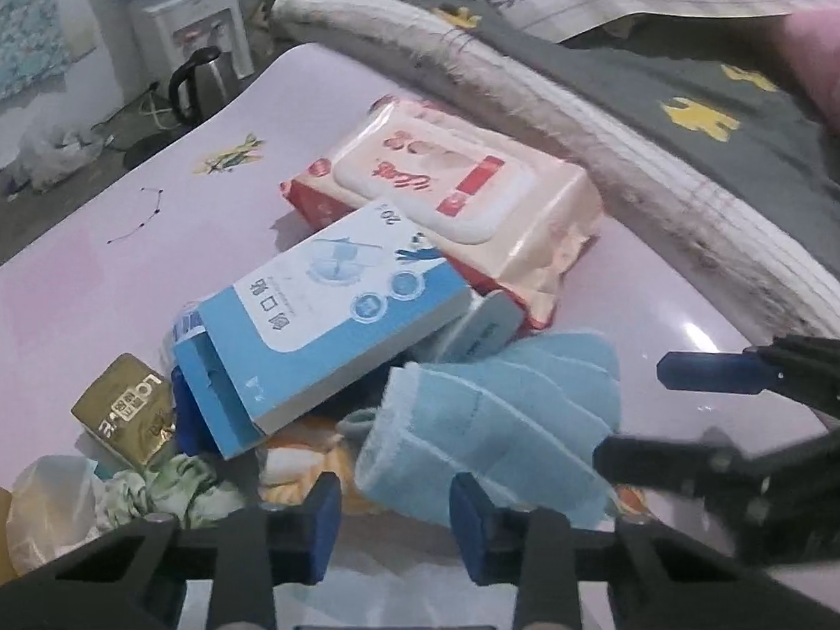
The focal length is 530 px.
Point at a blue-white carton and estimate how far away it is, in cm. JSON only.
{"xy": [321, 320], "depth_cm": 22.7}
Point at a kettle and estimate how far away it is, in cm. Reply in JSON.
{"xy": [199, 76], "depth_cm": 116.8}
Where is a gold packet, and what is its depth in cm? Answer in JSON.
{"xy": [129, 411], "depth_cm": 27.1}
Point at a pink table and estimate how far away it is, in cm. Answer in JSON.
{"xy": [111, 250], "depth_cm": 38.4}
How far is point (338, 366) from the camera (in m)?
0.22
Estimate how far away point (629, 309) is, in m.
0.30
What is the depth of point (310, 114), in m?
0.44
